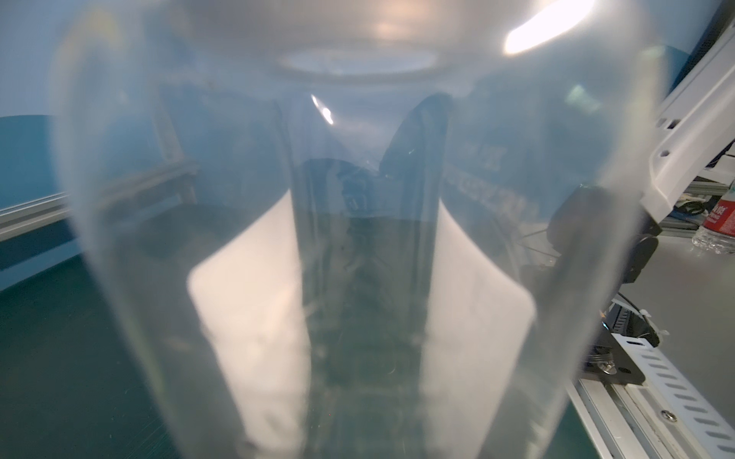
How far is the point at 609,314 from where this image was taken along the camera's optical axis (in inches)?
11.16

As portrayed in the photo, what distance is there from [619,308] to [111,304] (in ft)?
1.956

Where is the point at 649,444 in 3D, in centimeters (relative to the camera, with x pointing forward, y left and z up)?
(21.4, -24.1, -15.3)

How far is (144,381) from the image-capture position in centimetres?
23.7

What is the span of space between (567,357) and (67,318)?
0.552 meters

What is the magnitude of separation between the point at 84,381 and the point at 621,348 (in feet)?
1.798

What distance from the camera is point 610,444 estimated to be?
21.3cm

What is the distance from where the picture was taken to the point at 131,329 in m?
0.255

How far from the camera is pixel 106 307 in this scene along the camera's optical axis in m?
0.309

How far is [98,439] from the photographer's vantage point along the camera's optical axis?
0.646ft

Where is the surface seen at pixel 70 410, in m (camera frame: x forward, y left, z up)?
(0.213, 0.244, -0.126)

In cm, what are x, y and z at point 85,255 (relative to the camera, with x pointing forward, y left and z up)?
(39.2, 42.3, -0.8)

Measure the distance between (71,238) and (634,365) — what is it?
0.775 meters

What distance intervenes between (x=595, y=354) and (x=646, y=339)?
0.097 metres

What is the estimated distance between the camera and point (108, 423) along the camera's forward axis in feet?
0.678

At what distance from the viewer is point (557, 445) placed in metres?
0.211

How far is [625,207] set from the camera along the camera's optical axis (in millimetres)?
256

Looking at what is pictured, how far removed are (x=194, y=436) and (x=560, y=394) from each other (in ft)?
1.038
